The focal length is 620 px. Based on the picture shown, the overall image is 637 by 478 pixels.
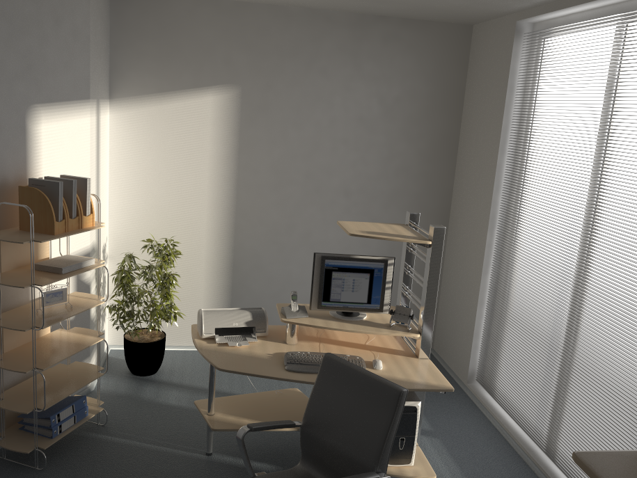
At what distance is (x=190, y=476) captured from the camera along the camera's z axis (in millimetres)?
3661

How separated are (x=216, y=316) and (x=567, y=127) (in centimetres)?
264

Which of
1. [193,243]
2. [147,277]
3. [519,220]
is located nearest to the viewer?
[519,220]

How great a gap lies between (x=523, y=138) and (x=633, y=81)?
133 centimetres

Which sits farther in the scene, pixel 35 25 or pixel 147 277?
pixel 147 277

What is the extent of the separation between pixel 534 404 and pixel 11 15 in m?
4.06

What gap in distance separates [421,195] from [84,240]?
9.47 feet

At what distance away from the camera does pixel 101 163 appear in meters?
4.74

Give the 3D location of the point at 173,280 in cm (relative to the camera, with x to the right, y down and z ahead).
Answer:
(-115, 33, 491)

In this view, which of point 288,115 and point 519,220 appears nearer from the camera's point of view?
point 519,220

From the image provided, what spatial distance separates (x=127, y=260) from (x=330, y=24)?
2.52 meters

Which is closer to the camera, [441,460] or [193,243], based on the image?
[441,460]

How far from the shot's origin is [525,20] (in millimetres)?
4498

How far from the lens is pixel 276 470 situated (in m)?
3.80

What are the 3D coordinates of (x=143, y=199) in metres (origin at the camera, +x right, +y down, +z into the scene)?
(-1.48, -0.33, 5.17)

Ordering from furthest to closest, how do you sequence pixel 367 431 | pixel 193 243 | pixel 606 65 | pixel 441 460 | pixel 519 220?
pixel 193 243
pixel 519 220
pixel 441 460
pixel 606 65
pixel 367 431

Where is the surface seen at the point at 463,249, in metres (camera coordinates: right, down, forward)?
(1.25, 0.09, 5.33)

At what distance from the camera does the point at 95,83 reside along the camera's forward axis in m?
4.36

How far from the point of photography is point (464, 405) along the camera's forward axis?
16.0ft

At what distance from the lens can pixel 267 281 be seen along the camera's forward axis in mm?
5507

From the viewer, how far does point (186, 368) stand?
202 inches

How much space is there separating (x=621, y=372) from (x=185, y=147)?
3.59 metres

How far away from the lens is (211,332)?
384cm
